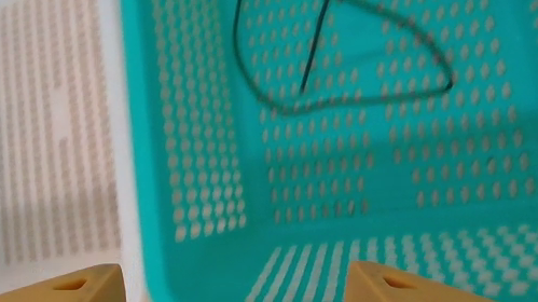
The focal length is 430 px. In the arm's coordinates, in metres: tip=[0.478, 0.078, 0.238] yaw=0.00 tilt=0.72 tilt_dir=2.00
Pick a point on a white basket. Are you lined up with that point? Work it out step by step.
White basket: pixel (12, 188)
Going straight down, the gripper lands at: (344, 228)
Gap right in the image ≈ -0.307 m
Gap up in the image ≈ 0.031 m
Image right, in the arm's axes = (cos(yaw), sin(yaw)) = (cos(0.00), sin(0.00)) = (1.000, 0.000)
Image up, in the arm's axes = (-sin(yaw), cos(yaw)) = (0.000, 1.000)
Move = gap right * image right + gap up * image up = -0.307 * (1.000, 0.000) + 0.031 * (0.000, 1.000) = (-0.307, 0.031) m
New position = tip + move = (0.478, 0.078) + (-0.307, 0.031) = (0.171, 0.109) m
Distance to move = sqrt((-0.307)^2 + 0.031^2) = 0.309 m
Lined up (within 0.02 m)? 0.309 >= 0.02, so no
